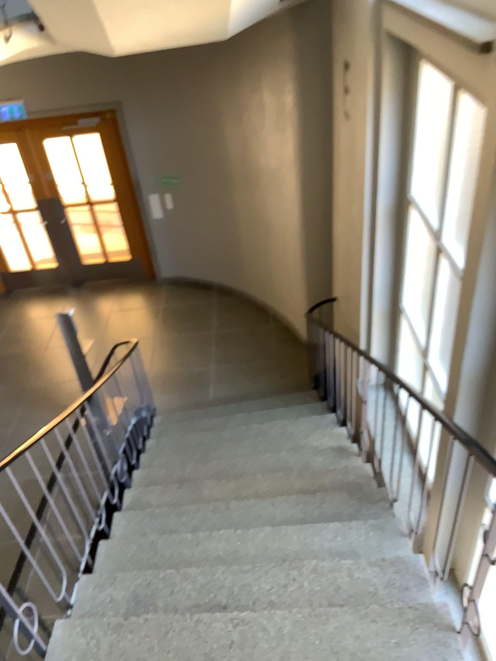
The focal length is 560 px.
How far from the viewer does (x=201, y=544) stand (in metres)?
2.87

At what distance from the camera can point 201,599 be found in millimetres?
2441

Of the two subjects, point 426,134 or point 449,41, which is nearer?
point 449,41

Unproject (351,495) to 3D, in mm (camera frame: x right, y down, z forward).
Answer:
(617, 1019, 3289)

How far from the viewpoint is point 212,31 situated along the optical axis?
3.73 m

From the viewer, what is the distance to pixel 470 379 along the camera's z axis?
7.82 ft

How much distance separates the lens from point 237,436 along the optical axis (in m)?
4.47

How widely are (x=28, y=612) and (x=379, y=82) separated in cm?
321

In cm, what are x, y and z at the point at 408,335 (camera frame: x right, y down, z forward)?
(121, 9, 417)

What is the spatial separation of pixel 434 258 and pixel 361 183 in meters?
0.73

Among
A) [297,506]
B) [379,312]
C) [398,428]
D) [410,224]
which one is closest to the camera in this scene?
[398,428]

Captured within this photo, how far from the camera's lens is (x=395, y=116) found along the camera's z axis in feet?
11.0

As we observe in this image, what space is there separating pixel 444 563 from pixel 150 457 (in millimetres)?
2211

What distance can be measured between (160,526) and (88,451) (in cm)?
58

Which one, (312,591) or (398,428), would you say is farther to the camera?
(398,428)

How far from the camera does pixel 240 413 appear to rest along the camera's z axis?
4996 mm

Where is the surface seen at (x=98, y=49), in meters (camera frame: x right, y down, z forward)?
(-1.01, -1.86, 3.78)

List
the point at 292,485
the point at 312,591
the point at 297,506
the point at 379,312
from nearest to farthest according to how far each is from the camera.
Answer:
the point at 312,591, the point at 297,506, the point at 292,485, the point at 379,312

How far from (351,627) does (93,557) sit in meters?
1.34

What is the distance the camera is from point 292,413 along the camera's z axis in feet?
16.0

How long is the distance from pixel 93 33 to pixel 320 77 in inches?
70.4

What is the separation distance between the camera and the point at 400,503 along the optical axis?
293cm
